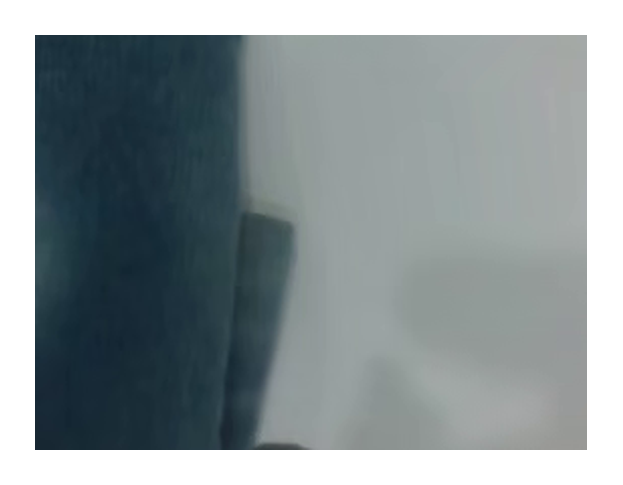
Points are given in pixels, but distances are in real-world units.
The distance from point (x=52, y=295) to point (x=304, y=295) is 8.0cm.
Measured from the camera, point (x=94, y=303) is 35.7cm away.
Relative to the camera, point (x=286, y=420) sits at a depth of 38.5cm.
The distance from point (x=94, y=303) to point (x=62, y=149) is 4.7cm.
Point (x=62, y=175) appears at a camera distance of 35.8cm.
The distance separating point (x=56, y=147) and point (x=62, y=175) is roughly 0.9cm.
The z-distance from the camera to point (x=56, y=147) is 35.9cm.
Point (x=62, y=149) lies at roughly 35.9cm from the camera.
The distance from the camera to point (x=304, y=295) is 38.8cm.
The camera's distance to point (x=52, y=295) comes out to 35.6cm.
